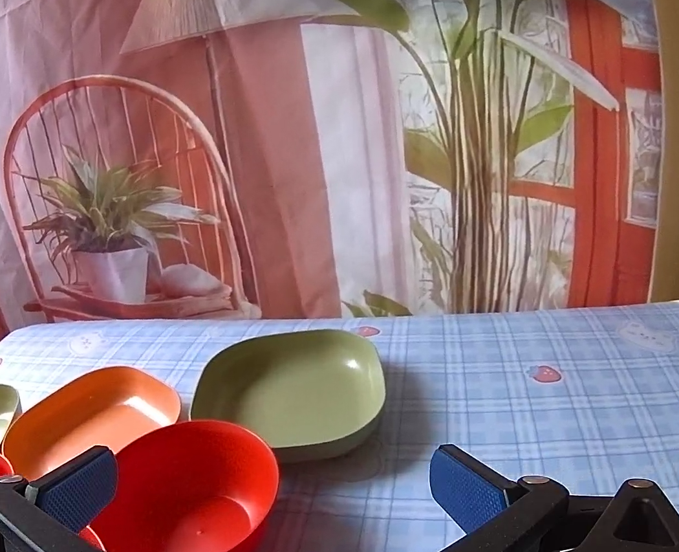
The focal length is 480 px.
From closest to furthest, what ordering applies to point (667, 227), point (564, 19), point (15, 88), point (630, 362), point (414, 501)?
point (414, 501) → point (630, 362) → point (564, 19) → point (667, 227) → point (15, 88)

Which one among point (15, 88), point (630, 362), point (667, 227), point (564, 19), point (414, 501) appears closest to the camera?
point (414, 501)

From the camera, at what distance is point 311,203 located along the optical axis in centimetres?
57.0

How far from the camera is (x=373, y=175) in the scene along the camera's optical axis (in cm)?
53.9

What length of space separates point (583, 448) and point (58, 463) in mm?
414

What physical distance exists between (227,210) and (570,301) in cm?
43.2

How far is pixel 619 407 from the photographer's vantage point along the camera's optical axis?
1.080 ft

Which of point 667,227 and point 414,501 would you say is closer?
point 414,501

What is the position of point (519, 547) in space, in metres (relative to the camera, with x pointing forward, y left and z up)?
(0.067, -0.032, -0.043)

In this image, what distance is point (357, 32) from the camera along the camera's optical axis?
46.7cm

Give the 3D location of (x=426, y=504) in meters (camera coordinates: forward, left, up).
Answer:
(0.279, -0.059, -0.141)

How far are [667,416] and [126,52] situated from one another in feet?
2.216

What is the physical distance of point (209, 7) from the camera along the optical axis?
1.559ft

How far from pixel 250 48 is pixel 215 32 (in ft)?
0.154

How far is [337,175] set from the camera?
1.798 feet

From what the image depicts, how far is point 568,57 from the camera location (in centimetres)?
42.9

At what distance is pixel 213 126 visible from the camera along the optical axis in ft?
1.775

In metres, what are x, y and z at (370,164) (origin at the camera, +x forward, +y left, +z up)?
(0.534, -0.036, 0.125)

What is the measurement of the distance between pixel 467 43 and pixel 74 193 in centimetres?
54.9

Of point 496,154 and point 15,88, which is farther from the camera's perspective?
point 15,88

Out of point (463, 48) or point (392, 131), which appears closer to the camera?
point (463, 48)

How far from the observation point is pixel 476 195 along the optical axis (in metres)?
0.520

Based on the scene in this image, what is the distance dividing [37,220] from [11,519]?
0.738m
